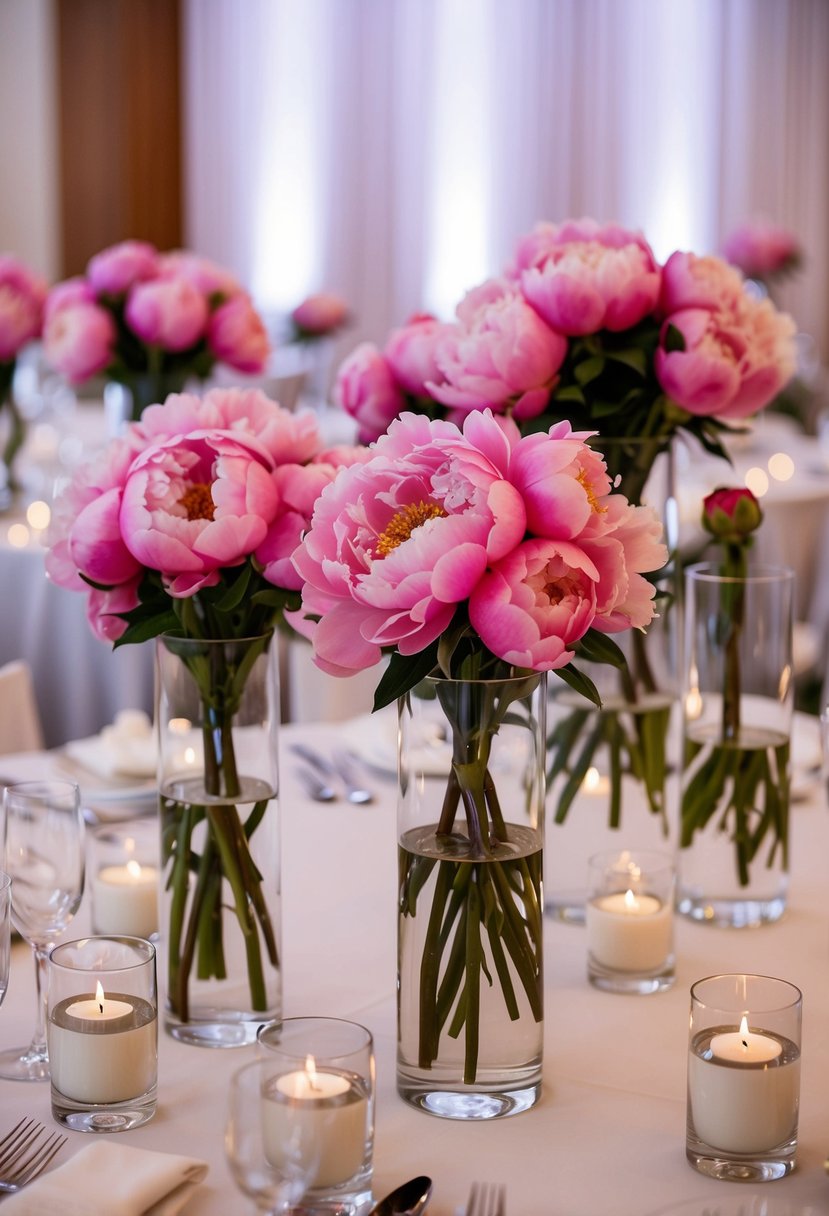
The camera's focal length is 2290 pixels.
Query: the glass votive holder near (744,1077) how wide
In m, please.
Result: Looks like 0.06 m.
Query: Could you tell me how long the glass cylinder vase near (629,720) is in the real world in m?
Result: Roughly 0.36 m at its longest.
Query: What does the glass cylinder vase near (629,720) measure across in m?
Result: About 0.09 m, judging by the image.
